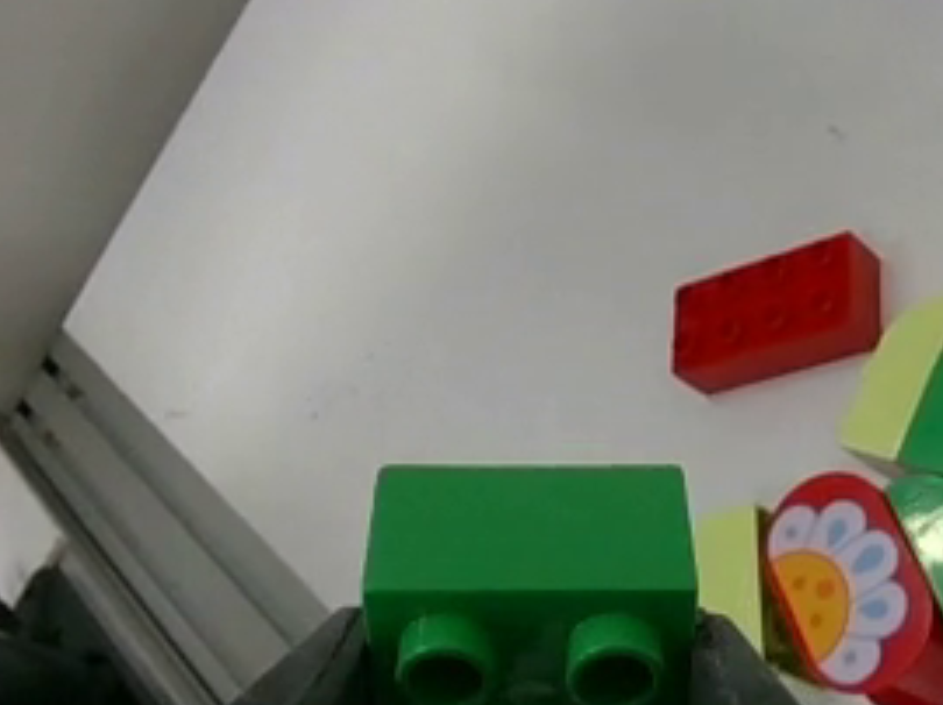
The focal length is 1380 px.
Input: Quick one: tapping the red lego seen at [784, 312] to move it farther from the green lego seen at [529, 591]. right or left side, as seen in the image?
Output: Left.
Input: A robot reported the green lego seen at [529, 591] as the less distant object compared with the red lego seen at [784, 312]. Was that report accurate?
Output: Yes.
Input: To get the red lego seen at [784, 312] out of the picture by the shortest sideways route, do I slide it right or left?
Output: Right.
